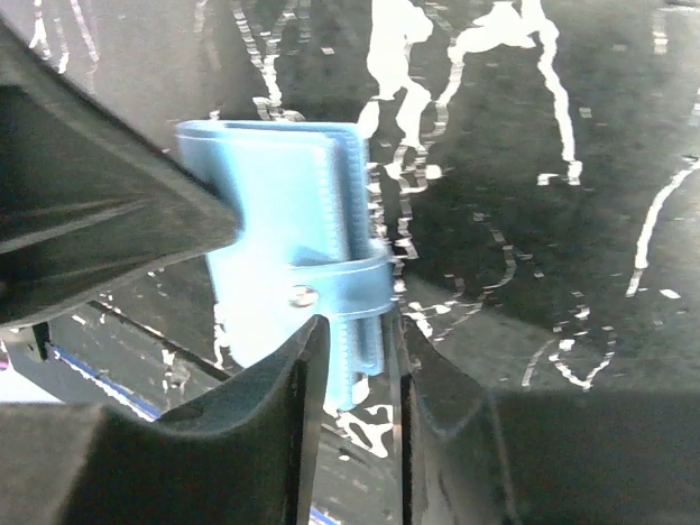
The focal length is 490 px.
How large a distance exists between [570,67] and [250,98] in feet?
0.36

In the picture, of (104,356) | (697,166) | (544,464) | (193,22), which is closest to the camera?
(544,464)

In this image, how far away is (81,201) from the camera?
0.453ft

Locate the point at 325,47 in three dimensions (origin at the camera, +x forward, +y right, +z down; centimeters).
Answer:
(15.6, -0.7, -6.8)

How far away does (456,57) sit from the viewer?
5.42 inches

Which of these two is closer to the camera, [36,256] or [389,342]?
[36,256]

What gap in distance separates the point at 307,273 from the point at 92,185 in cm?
7.0

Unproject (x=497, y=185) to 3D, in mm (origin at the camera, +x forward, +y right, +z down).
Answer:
(148, 46, -24)

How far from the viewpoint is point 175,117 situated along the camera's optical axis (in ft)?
0.66

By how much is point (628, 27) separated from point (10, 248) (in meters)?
0.16

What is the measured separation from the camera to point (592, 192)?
0.14 metres

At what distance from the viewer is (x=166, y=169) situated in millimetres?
148

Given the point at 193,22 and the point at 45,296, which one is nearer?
the point at 45,296

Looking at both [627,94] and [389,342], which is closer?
[627,94]

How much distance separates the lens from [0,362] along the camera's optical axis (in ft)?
1.39

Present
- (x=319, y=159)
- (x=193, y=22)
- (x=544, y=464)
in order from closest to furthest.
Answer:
(x=544, y=464), (x=319, y=159), (x=193, y=22)

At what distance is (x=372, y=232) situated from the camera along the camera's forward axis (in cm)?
17.7

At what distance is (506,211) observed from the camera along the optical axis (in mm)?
150

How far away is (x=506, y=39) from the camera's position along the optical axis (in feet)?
0.42

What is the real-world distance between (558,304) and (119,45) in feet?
0.63

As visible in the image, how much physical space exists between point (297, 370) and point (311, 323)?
3.6 cm

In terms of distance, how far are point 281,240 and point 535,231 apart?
0.09m

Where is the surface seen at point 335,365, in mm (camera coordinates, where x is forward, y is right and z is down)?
(192, -5, 40)
